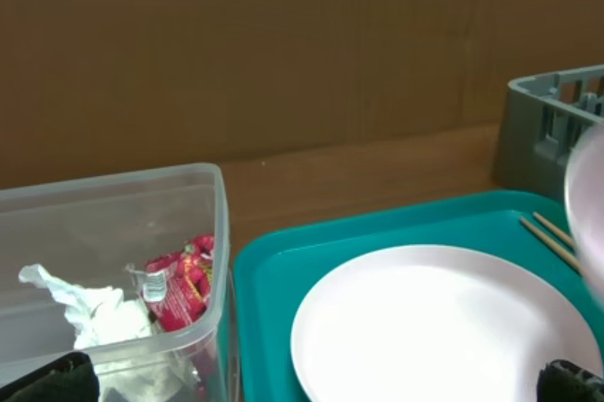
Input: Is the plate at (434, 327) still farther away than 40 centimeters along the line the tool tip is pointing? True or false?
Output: false
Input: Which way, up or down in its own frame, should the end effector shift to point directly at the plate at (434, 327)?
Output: down
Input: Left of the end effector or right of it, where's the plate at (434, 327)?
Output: right
